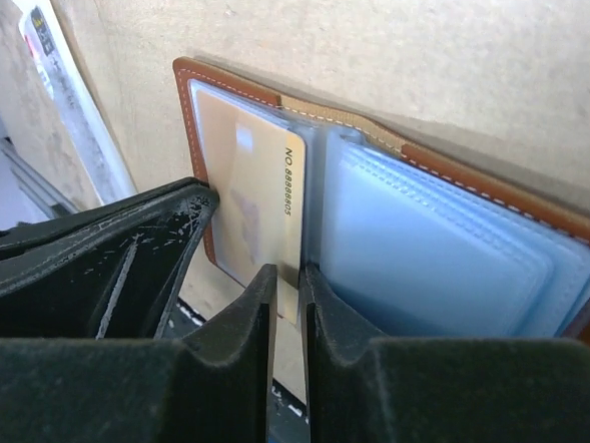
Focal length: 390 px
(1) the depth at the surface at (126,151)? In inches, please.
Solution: 9.3 inches
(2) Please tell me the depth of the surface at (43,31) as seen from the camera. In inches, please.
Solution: 9.3 inches
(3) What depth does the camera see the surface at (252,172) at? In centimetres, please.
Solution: 14.0 centimetres
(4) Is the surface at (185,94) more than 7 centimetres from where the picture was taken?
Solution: yep
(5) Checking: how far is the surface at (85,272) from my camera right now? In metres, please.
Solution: 0.143 metres
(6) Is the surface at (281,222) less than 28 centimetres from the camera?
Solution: yep
